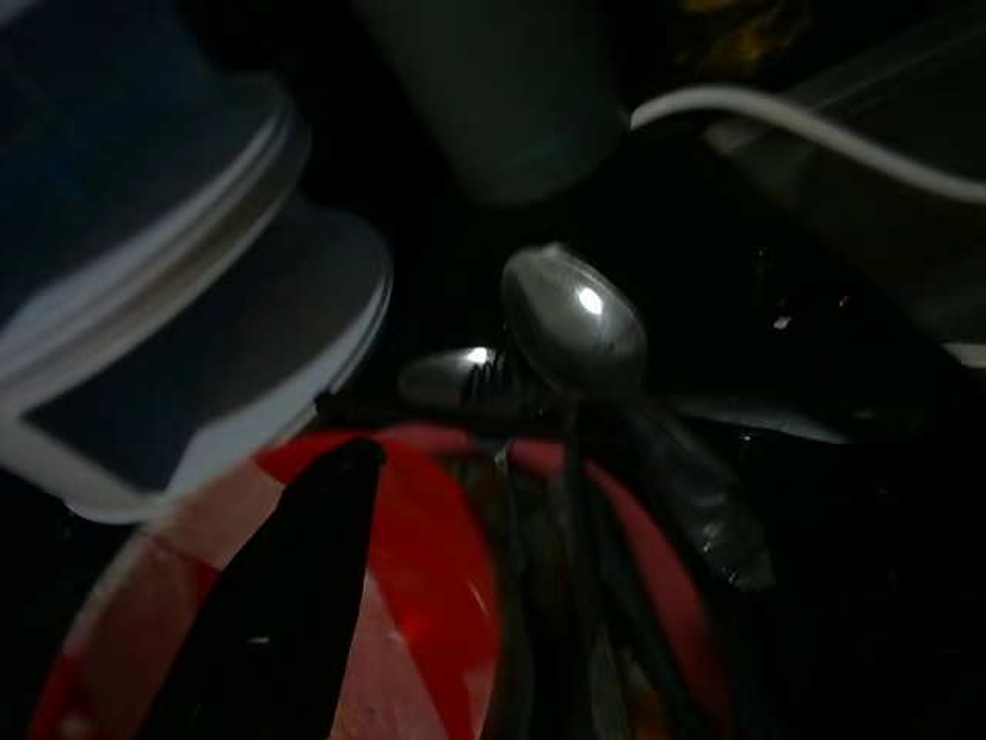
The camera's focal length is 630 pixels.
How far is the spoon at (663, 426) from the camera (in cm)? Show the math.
Real size ≈ 13.6 cm
Edge pixels: (511, 257), (763, 538)
Size in the image = √((763 − 511)² + (538 − 257)²) = 377 px
Depth = focal length × real size ÷ size in the image = 630 × 13.6 ÷ 377 = 22.7 cm
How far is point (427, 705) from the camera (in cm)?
19.0
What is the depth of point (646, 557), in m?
0.182
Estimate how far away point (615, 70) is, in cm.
32.3
